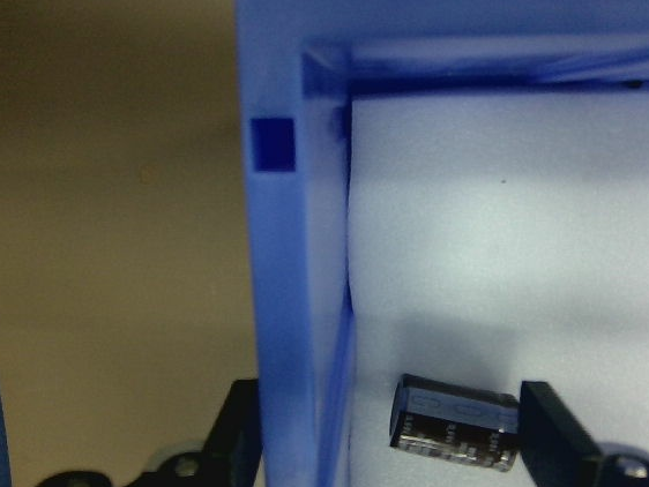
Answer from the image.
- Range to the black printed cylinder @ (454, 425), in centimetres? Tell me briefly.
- Around 21.1cm.
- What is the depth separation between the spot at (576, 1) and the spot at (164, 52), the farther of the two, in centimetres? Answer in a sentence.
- I'd say 14.1cm.
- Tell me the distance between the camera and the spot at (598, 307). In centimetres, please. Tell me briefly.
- Maybe 22.6cm.
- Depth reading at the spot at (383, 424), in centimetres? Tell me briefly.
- Roughly 24.5cm from the viewpoint.
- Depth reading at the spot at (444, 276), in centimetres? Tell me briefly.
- Roughly 23.3cm from the viewpoint.
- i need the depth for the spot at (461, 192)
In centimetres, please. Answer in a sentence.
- Its depth is about 22.3cm.
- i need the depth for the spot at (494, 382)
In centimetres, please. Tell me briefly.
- Estimated at 23.8cm.
